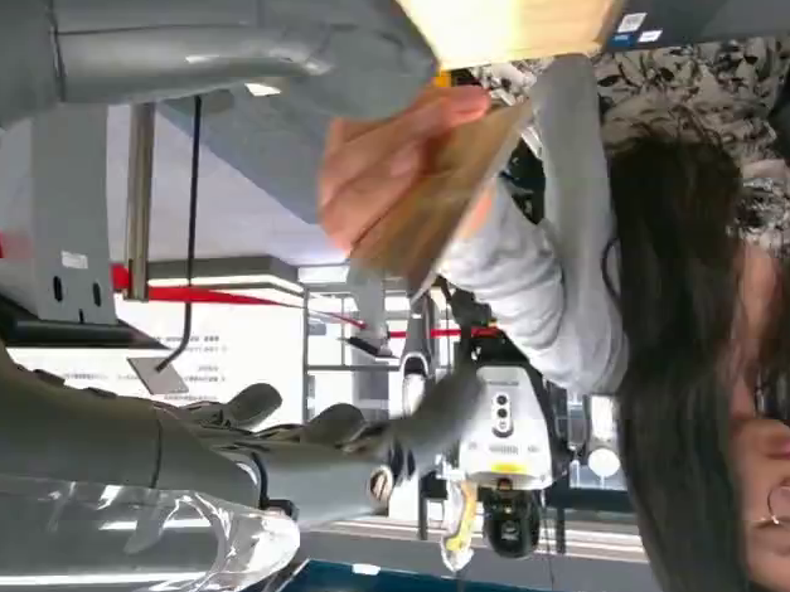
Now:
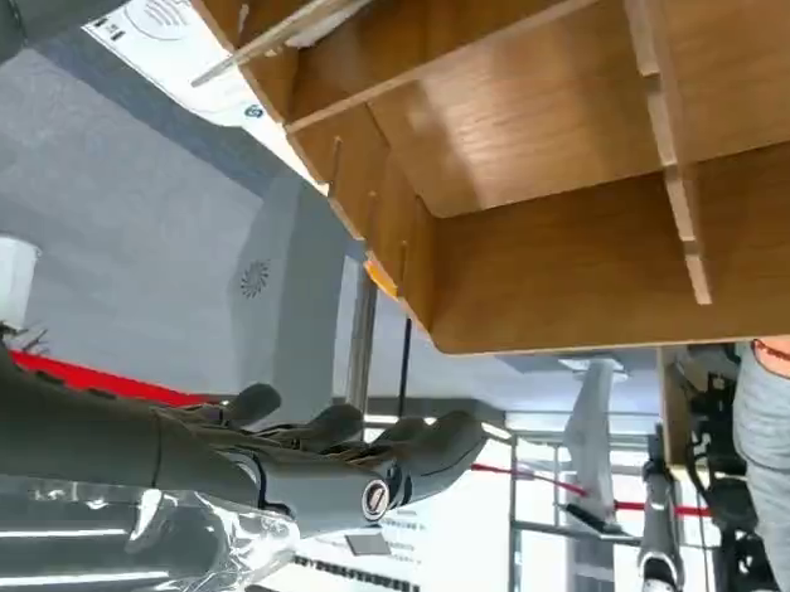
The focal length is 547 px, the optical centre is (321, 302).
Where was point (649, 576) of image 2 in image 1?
[408, 371]
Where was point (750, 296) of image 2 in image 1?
out of view
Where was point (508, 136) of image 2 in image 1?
out of view
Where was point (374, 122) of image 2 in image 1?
out of view
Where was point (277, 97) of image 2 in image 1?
out of view
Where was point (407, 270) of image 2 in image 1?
out of view
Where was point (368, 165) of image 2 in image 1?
out of view
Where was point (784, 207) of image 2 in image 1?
out of view
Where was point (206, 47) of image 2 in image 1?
out of view
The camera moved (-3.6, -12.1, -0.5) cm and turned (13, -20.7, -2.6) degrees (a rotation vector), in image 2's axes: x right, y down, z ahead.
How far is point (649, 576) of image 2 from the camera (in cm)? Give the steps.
Match in image 1: (408, 371)
Lens distortion: small
Without the rotation = (408, 371) rotated by (-13, 20.7, 2.6) degrees = (641, 534)
Parallax in y = 534 - 576 = -42 px
Pixels from centre = 534 - 302 = 232 px
Depth = (focal length * move down - pixels from centre * move ahead) / parallax = (547 * (-12.1) - 232 * (-0.5)) / (-42) = (-6618.7 - (-116)) / (-42) = -6502.7 / (-42) = 154.8 cm
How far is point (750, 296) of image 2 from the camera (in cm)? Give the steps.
Match in image 1: out of view, so can't triangulate
Estimated depth: about 15.7 cm
